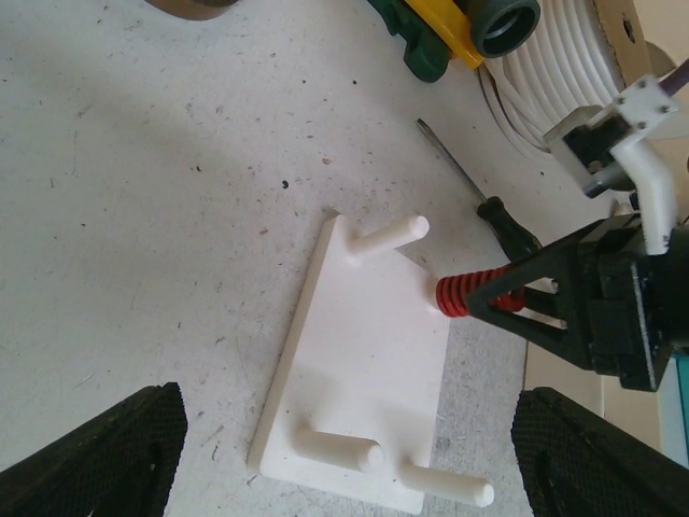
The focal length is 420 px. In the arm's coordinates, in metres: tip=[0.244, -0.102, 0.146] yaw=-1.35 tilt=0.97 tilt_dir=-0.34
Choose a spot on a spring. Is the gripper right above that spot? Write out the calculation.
Spring: at (453, 290)
Going straight down, the gripper lands at: (177, 408)
Offset right in the picture ≈ 0.164 m
Offset up in the picture ≈ 0.077 m
Picture right, in the arm's axes = (cos(yaw), sin(yaw)) = (cos(-1.35), sin(-1.35)) = (0.219, -0.976)
Picture up, in the arm's axes = (-sin(yaw), cos(yaw)) = (0.976, 0.219)
Move = offset right × picture right + offset up × picture up = 0.164 × (0.219, -0.976) + 0.077 × (0.976, 0.219) = (0.111, -0.143) m
New position = tip + move = (0.244, -0.102) + (0.111, -0.143) = (0.355, -0.245) m
Distance to move = √(0.111² + (-0.143)²) = 0.181 m
Lined up (within 0.02 m)? 0.181 ≥ 0.02, so no
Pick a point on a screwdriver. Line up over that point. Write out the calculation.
Screwdriver: at (518, 241)
Going straight down, the gripper lands at: (177, 408)
Offset right in the picture ≈ 0.285 m
Offset up in the picture ≈ 0.147 m
Picture right, in the arm's axes = (cos(yaw), sin(yaw)) = (cos(-1.35), sin(-1.35)) = (0.219, -0.976)
Picture up, in the arm's axes = (-sin(yaw), cos(yaw)) = (0.976, 0.219)
Move = offset right × picture right + offset up × picture up = 0.285 × (0.219, -0.976) + 0.147 × (0.976, 0.219) = (0.206, -0.246) m
New position = tip + move = (0.244, -0.102) + (0.206, -0.246) = (0.450, -0.348) m
Distance to move = √(0.206² + (-0.246)²) = 0.321 m
Lined up already (within 0.02 m)? 0.321 ≥ 0.02, so no
